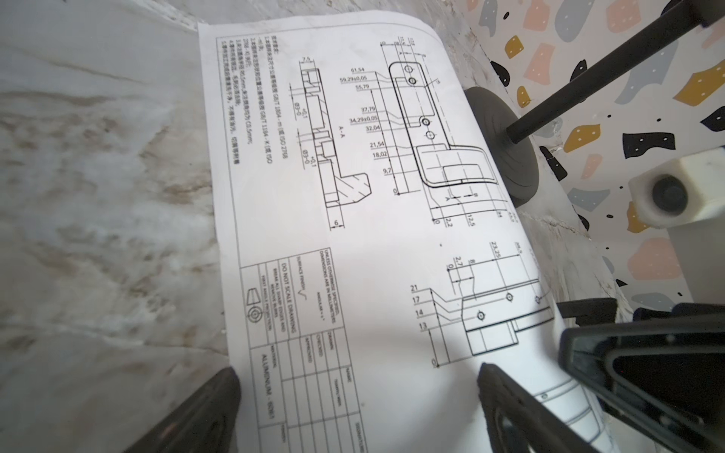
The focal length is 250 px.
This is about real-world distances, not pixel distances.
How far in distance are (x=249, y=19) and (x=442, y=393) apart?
0.207 metres

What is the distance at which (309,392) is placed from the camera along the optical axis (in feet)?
0.342

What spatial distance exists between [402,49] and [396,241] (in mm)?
114

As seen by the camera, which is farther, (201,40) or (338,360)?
(201,40)

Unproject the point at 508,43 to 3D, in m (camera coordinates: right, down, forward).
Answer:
(0.207, -0.251, 0.346)

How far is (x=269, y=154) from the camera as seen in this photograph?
0.123 m

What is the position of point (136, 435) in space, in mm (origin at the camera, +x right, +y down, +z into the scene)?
(-72, 60, 82)

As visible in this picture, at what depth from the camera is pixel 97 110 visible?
0.330 feet

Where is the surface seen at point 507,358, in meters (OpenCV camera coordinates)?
(0.067, 0.050, 0.112)

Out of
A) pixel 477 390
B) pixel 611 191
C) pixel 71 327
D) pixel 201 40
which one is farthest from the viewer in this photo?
pixel 611 191

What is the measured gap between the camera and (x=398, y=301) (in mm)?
112

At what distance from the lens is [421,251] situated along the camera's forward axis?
118 mm

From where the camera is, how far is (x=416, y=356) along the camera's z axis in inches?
4.29

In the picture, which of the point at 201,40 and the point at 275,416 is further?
the point at 201,40

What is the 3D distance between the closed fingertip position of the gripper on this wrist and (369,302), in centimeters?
3.0

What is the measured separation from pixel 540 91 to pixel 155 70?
430 mm

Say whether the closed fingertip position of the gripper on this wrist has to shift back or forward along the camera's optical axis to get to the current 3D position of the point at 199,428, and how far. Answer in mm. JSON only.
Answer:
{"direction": "back", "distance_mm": 25}

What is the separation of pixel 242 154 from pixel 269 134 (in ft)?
0.053

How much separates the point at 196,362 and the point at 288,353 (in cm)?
3.4

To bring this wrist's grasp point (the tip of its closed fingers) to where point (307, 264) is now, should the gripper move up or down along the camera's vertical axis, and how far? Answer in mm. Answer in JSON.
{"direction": "up", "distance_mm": 40}

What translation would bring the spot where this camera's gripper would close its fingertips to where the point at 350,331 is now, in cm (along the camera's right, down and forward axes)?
(-0.2, -1.4, 1.5)

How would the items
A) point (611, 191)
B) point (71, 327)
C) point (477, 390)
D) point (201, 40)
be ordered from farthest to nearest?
point (611, 191)
point (201, 40)
point (477, 390)
point (71, 327)

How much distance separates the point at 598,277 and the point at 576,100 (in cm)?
22.8

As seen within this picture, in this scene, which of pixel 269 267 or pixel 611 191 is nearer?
pixel 269 267

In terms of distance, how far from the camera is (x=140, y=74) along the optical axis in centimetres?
11.2

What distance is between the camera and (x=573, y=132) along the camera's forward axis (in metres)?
0.340

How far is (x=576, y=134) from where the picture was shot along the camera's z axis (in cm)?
33.8
